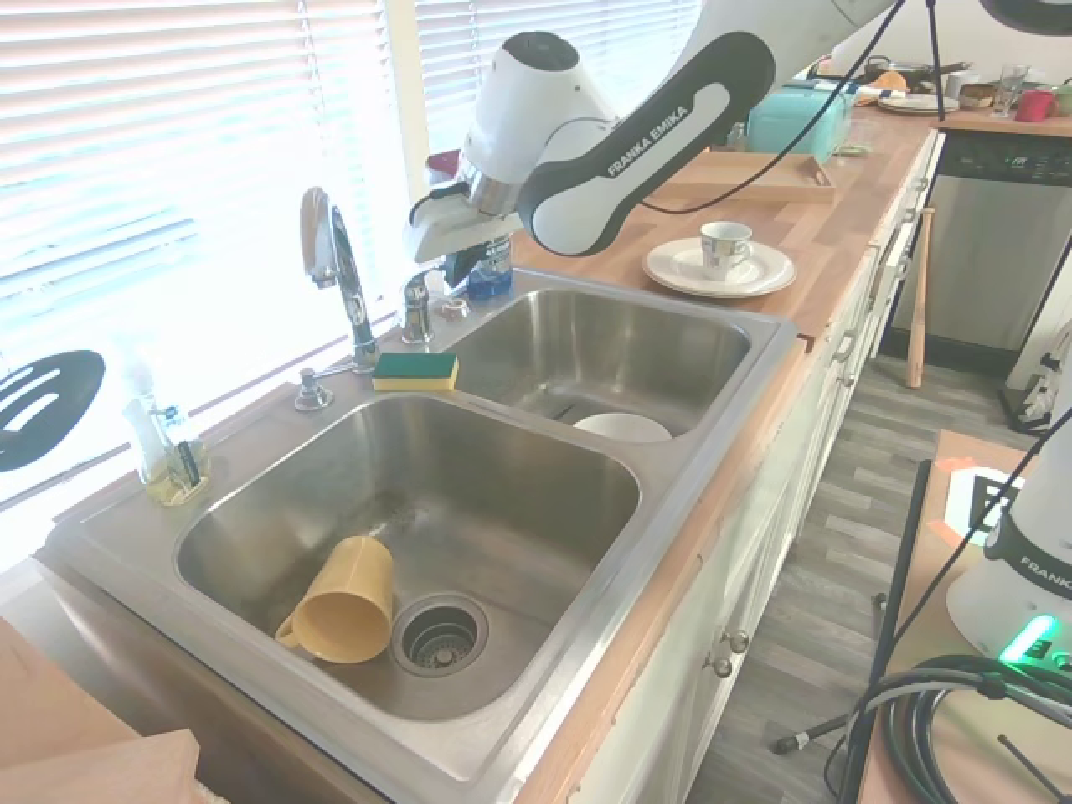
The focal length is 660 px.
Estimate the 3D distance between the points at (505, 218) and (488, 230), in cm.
2.5
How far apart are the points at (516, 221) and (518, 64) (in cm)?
23.4
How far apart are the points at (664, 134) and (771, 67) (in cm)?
9.1
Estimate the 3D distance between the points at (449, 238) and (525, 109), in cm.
18.4
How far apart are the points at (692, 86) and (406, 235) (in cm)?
35.3
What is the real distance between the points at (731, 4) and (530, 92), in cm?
18.9
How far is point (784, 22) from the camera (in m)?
0.494
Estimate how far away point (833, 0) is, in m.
0.482
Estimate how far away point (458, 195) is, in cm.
72.3
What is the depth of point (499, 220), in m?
0.792
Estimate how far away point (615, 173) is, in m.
0.572
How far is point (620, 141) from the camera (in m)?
0.556
